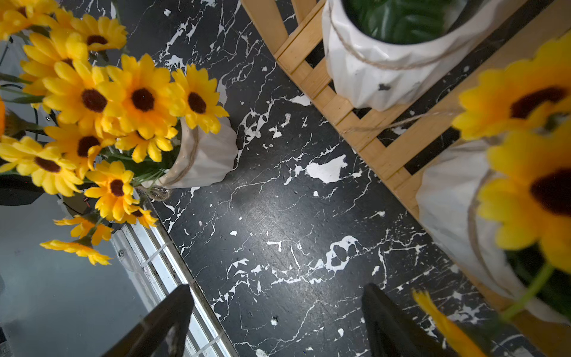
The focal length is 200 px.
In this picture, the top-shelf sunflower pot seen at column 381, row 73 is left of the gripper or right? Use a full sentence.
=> Aligning the TCP with the top-shelf sunflower pot seen at column 381, row 73 requires a shift to the right.
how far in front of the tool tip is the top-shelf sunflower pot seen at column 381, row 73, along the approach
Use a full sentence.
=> Looking down the gripper's axis, the fingertips are behind the top-shelf sunflower pot seen at column 381, row 73 by 6.3 cm.
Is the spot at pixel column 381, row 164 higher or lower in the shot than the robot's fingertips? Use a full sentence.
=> In the shot, the spot at pixel column 381, row 164 appears higher than the robot's fingertips.
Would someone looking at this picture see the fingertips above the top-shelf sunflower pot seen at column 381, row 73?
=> No.
